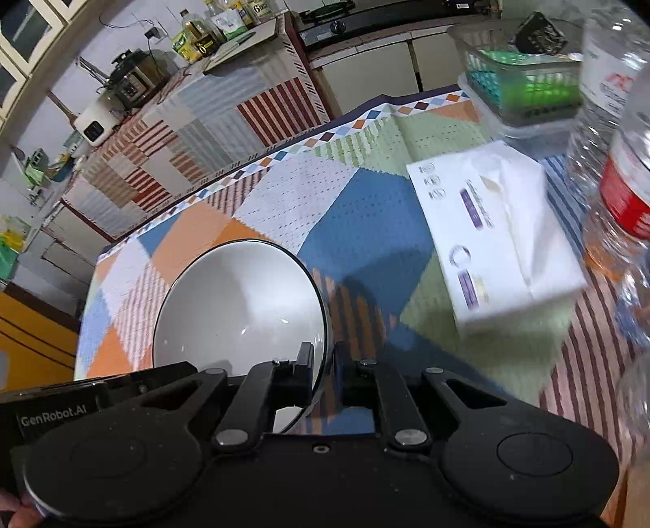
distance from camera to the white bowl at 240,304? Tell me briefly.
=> Around 189 millimetres.
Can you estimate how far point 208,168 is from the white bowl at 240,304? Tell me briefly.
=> Around 1182 millimetres.
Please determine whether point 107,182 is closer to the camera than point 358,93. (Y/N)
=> N
